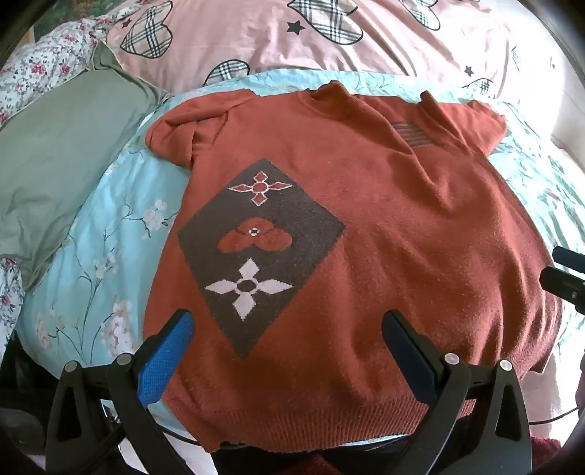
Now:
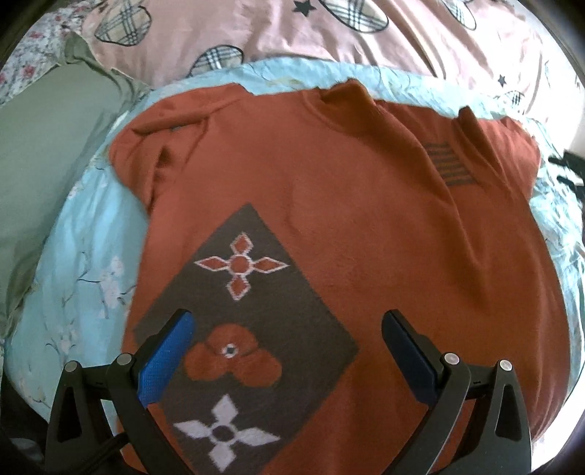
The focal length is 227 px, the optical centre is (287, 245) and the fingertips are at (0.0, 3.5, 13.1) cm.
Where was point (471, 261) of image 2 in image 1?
[429, 184]
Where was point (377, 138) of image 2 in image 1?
[354, 120]
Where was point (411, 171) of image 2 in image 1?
[380, 137]
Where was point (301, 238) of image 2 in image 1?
[301, 172]
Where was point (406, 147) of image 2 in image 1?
[375, 123]
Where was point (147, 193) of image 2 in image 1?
[188, 156]
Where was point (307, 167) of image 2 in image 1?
[303, 138]
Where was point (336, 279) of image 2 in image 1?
[327, 192]
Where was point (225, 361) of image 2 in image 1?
[250, 238]
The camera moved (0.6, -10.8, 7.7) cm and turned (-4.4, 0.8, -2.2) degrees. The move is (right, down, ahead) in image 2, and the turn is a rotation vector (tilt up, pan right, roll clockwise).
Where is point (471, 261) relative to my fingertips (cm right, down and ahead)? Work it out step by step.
Match in image 1: (429, 184)
Lens distortion: too large to triangulate
Depth by eye ≈ 16.8 cm
Right of the camera ≈ 18.0 cm
Down from the camera ≈ 1.6 cm
Offset = (right, down, depth) − fingertips = (18.0, 1.6, 16.8) − (0.0, 3.5, 13.1) = (18.0, -1.9, 3.7) cm
If I closed now, would that point be between the fingertips? no
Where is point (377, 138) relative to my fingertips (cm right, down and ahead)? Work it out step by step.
Match in image 1: (354, 120)
Lens distortion: too large to triangulate
Depth by eye ≈ 25.7 cm
Right of the camera ≈ 11.7 cm
Down from the camera ≈ -14.1 cm
Offset = (right, down, depth) − fingertips = (11.7, -14.1, 25.7) − (0.0, 3.5, 13.1) = (11.7, -17.6, 12.6) cm
If I closed now, would that point be between the fingertips? no
